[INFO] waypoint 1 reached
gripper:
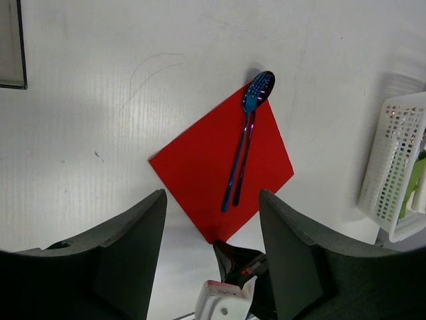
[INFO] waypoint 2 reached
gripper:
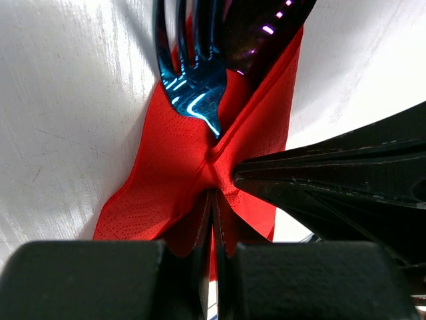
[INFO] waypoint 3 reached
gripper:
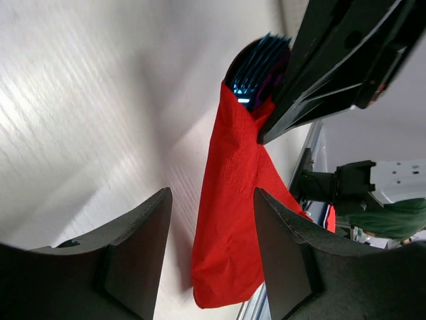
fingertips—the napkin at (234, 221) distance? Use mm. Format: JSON {"answer_mm": 68}
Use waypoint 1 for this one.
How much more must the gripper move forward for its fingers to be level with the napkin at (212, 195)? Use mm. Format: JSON {"answer_mm": 129}
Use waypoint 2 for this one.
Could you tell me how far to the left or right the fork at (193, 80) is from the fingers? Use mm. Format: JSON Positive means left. {"left_mm": 3}
